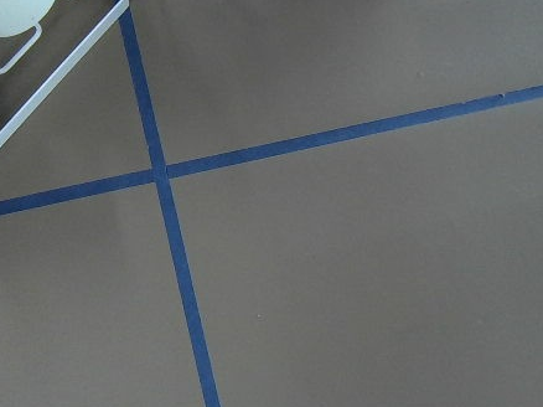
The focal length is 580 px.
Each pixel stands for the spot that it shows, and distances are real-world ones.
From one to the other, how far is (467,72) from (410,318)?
0.194m

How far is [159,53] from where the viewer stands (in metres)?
0.429

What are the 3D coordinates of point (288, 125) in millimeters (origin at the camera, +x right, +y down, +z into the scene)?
(13, -57, 429)

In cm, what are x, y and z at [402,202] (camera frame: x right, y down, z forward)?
(9.8, 0.0, 42.8)

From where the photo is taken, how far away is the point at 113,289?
411 millimetres

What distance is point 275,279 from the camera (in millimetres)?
417

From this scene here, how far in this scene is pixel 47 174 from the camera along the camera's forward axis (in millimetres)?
416

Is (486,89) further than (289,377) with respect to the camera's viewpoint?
Yes

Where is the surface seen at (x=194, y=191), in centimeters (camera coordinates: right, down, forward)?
(-5.6, -0.8, 42.0)

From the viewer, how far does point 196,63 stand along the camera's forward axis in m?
0.430

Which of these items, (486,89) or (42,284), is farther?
(486,89)

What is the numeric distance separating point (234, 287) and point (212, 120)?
12.2cm

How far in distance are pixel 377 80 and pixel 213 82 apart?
0.403 ft

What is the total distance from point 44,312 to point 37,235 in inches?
2.10

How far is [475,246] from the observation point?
427 mm

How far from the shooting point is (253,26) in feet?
1.426

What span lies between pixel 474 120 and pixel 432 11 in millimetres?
91

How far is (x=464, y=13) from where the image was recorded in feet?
1.460

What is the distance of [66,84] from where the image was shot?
0.423 meters

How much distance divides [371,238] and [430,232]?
0.046 metres
